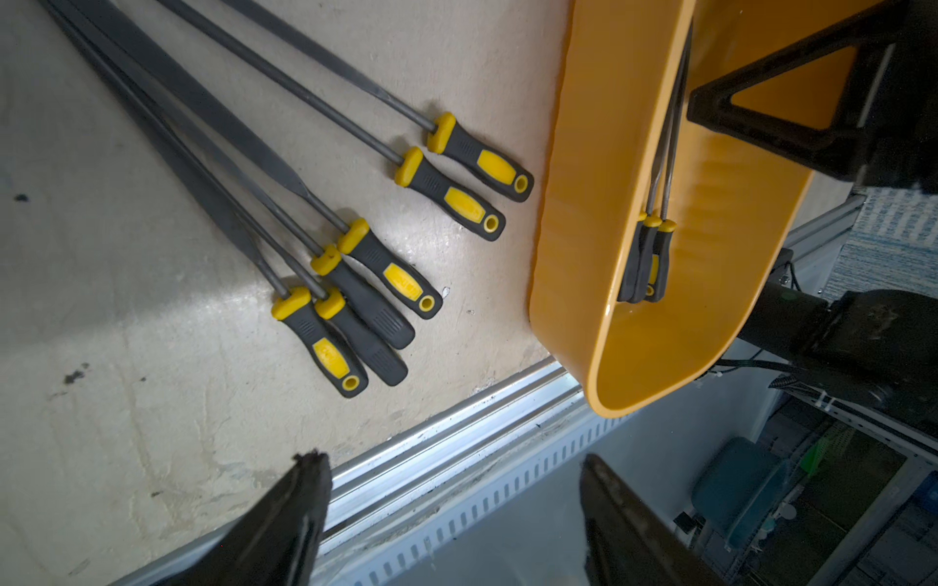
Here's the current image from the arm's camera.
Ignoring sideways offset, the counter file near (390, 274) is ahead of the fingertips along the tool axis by 7.4 cm.
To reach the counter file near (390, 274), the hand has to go left.
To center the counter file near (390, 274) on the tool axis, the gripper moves 3.0 cm left and 2.5 cm up.
